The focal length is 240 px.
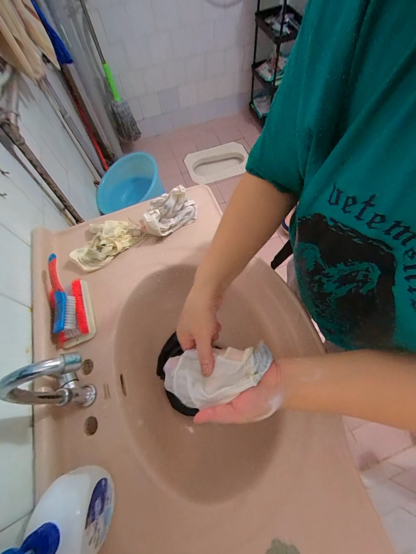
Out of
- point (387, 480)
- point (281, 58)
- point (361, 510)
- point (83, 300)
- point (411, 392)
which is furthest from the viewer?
point (281, 58)

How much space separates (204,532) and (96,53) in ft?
5.705

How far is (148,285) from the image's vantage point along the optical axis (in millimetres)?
511

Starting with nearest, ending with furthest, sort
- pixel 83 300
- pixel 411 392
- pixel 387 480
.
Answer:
pixel 411 392, pixel 83 300, pixel 387 480

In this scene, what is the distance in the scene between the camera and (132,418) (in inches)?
16.01

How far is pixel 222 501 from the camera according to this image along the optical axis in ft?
1.112

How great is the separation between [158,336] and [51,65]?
0.987m

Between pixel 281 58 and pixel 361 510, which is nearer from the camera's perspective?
pixel 361 510

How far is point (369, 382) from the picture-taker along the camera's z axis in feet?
0.868

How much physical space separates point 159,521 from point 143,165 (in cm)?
121.3

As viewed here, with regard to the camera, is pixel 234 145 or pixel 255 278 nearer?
pixel 255 278

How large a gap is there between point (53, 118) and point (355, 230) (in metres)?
1.092

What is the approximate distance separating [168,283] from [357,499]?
464 mm

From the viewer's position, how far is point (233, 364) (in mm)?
325

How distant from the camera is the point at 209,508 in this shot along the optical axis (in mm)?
337

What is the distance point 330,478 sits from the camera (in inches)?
13.32

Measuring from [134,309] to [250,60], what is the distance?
7.042ft

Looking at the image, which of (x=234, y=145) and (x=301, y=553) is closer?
(x=301, y=553)

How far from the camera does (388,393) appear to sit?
0.253 m

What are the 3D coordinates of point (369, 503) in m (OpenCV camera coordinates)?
(0.220, 0.307, 0.319)

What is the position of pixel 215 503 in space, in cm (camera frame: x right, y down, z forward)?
(1.0, 32.7, 33.9)

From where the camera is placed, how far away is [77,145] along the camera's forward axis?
1.076m

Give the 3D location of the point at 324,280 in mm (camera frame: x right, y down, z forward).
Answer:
(152, 5, 306)
